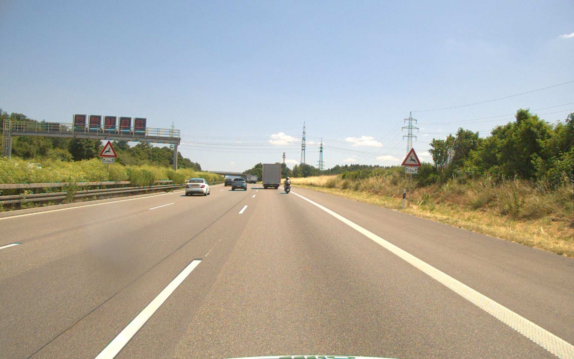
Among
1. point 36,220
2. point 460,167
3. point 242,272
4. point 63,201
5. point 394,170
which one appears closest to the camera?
point 242,272

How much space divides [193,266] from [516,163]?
63.0ft

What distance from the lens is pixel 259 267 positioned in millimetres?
8223

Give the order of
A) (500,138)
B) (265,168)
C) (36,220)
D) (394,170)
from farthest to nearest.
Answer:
(265,168) → (394,170) → (500,138) → (36,220)

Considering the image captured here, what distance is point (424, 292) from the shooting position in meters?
6.57

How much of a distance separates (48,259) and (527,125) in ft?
70.6

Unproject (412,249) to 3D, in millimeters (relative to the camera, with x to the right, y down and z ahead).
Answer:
(2642, 1507, 10528)

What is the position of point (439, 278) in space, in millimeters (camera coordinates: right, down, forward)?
(2291, 1501, 7459)

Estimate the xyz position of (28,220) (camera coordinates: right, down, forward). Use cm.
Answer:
(-933, 148, 1708)

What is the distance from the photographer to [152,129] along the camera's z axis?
62.7 metres

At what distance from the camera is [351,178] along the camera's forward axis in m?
63.8

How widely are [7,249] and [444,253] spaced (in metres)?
9.16

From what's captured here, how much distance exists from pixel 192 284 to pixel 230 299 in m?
1.04

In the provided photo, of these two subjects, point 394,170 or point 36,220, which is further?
point 394,170

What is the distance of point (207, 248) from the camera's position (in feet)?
34.1

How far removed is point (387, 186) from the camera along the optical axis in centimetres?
3977

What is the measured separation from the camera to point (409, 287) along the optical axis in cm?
687

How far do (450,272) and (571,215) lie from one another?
32.9ft

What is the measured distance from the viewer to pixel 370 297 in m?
6.16

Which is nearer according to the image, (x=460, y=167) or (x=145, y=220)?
(x=145, y=220)

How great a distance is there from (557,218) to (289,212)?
10202 mm

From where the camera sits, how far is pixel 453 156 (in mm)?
32885
